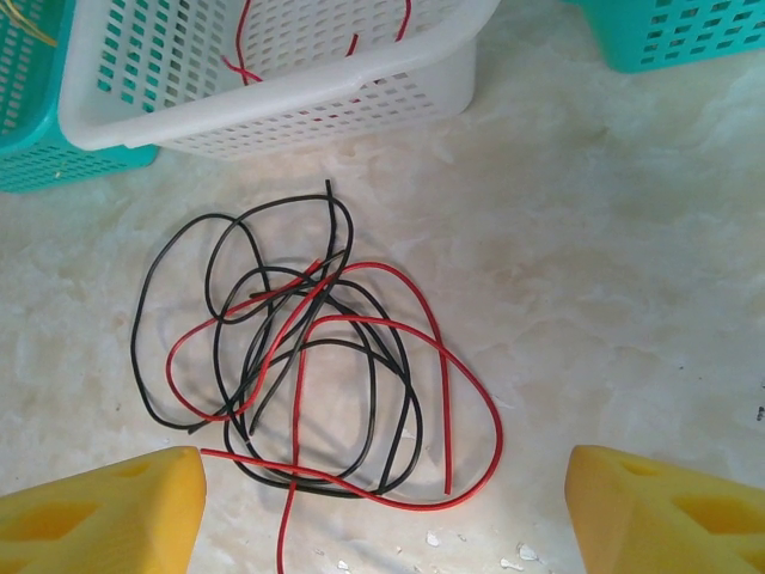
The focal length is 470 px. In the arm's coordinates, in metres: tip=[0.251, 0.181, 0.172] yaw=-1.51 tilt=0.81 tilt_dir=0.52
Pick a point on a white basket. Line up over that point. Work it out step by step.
White basket: at (275, 96)
Going straight down, the gripper lands at: (519, 435)
Gap right in the picture ~ -0.077 m
Gap up in the picture ~ 0.149 m
Picture right, in the arm's axes = (cos(yaw), sin(yaw)) = (cos(-1.51), sin(-1.51)) = (0.061, -0.998)
Picture up, in the arm's axes = (-sin(yaw), cos(yaw)) = (0.998, 0.061)
Move = gap right * picture right + gap up * picture up = -0.077 * (0.061, -0.998) + 0.149 * (0.998, 0.061) = (0.144, 0.086) m
Goal = tip + move = (0.251, 0.181) + (0.144, 0.086) = (0.395, 0.267) m
Distance to move = sqrt(0.144**2 + 0.086**2) = 0.168 m
Lined up before the move (within 0.02 m)? 0.168 >= 0.02, so no
